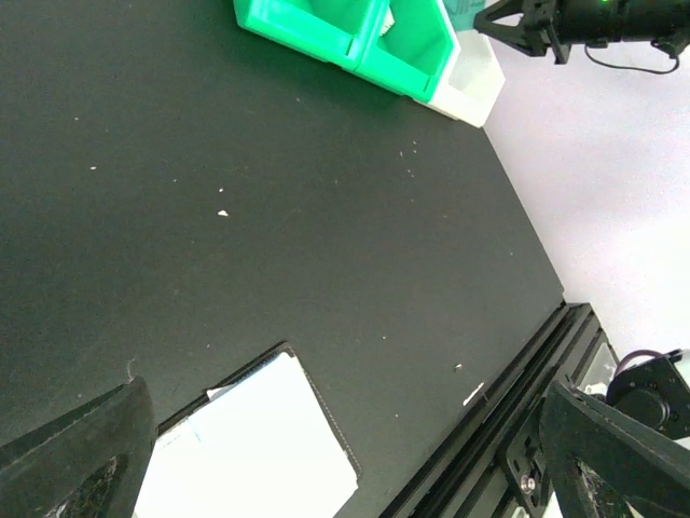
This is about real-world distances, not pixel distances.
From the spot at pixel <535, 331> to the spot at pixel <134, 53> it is 51.7 centimeters.
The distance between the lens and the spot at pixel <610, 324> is 66.4 centimeters.
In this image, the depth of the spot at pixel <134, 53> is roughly 28.3 centimeters.
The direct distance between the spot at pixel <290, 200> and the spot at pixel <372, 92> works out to 21.2 centimeters.
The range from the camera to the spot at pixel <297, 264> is 31.1 centimeters.
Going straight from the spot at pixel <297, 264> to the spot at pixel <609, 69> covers 55.7 centimeters.
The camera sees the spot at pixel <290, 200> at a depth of 33.0 centimeters.
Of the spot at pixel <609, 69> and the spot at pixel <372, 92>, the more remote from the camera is the spot at pixel <609, 69>.
